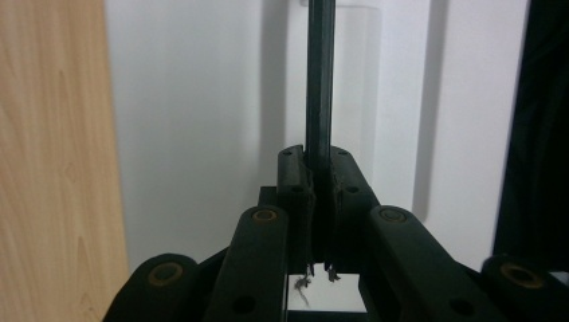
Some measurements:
So how far is the point at 208,157 from the point at 282,69? In metres, please. Roughly is fine. 0.11 m
Let me know the depth of the point at 18,301. In metres, please. Roughly is fine. 0.35 m
Need depth of the point at 282,69 from the camera. In metres, please. Roughly is fine. 0.27 m
does the point at 208,157 sit further than 0.4 m away from the lens no
Estimate how far from the lens the point at 165,44 is. In metres, please. Roughly is fine. 0.27 m
